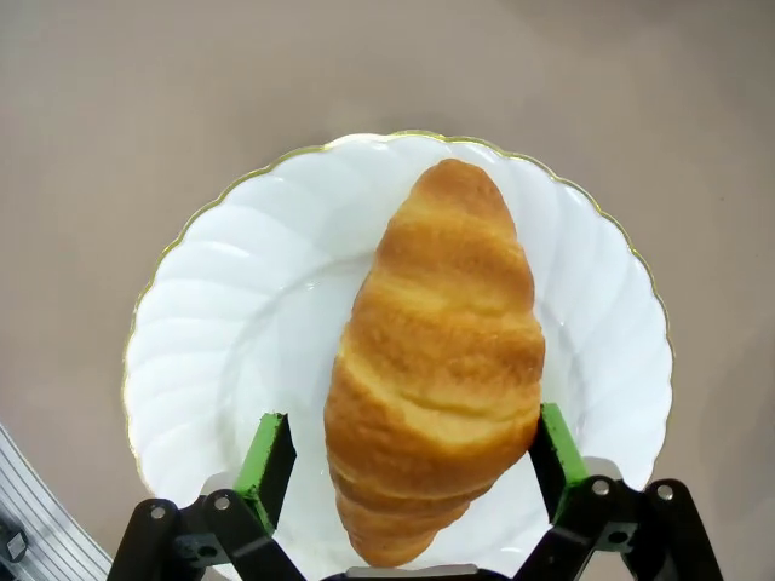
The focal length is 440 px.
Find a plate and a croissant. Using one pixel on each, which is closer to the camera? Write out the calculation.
Plate: pixel (244, 309), depth ≈ 14.8 cm
Croissant: pixel (434, 400), depth ≈ 10.8 cm
Compare the depths: 10.8 < 14.8
Closer: croissant
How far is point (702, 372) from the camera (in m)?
0.165
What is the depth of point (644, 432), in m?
0.153
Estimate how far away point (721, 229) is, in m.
0.152
